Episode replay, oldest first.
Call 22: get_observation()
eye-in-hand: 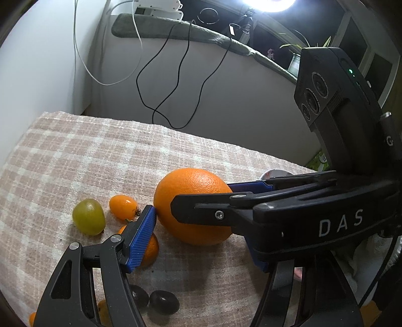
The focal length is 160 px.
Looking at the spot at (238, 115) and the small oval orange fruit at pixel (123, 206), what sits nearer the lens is the small oval orange fruit at pixel (123, 206).
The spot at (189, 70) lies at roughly 39 centimetres from the camera.
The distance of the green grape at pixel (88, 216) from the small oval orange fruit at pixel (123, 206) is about 3 centimetres.
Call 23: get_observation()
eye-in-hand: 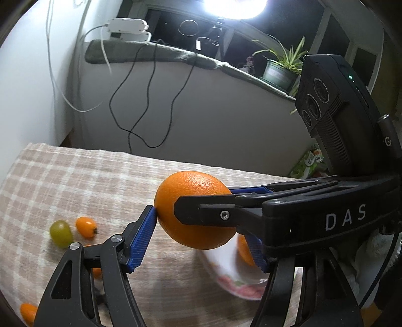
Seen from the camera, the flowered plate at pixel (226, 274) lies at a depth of 15 centimetres.
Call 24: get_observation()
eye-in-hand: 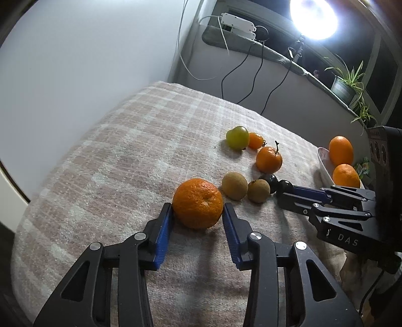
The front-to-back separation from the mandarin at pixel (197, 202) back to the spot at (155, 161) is 5 centimetres.
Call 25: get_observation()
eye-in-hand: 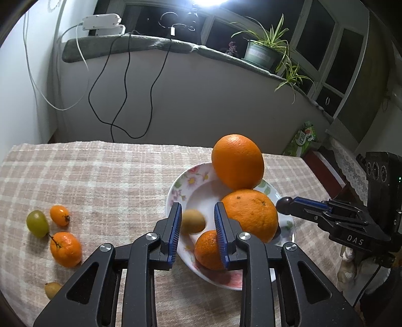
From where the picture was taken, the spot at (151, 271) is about 6 centimetres away.
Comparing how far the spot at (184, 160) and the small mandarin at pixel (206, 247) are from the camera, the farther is the spot at (184, 160).
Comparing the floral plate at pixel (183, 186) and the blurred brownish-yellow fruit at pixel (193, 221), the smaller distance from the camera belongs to the blurred brownish-yellow fruit.
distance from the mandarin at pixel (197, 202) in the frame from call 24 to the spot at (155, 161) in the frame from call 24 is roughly 8 centimetres
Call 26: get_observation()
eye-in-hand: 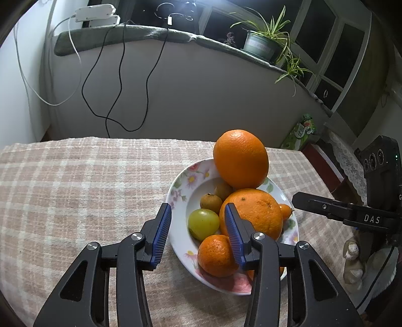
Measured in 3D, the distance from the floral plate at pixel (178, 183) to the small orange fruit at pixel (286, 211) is 14 centimetres.
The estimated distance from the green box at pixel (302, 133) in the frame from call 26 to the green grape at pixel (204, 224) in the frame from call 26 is 88 centimetres.
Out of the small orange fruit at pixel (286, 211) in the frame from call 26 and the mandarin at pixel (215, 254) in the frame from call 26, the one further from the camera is the small orange fruit.
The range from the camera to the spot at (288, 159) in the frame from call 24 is 24 centimetres.
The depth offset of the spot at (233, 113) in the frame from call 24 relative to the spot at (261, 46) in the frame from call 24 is -11 centimetres.
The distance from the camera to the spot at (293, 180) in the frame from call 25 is 33 centimetres.
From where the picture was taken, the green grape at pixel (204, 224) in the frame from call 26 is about 14 centimetres away.
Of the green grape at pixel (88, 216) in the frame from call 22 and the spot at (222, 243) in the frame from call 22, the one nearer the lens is the green grape at pixel (88, 216) in the frame from call 22.
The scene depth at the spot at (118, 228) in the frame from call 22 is 13 centimetres.
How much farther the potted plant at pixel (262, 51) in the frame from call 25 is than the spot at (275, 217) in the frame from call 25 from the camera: 31 centimetres.
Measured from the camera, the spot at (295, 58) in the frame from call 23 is 46 centimetres away.
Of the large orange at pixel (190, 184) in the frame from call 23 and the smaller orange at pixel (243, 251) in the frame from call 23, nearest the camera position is the large orange.
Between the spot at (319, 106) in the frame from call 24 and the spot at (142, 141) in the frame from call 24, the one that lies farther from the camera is the spot at (319, 106) in the frame from call 24.
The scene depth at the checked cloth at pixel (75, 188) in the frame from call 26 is 15 centimetres.
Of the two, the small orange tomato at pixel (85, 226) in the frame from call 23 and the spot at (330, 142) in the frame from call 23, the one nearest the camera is the spot at (330, 142) in the frame from call 23.
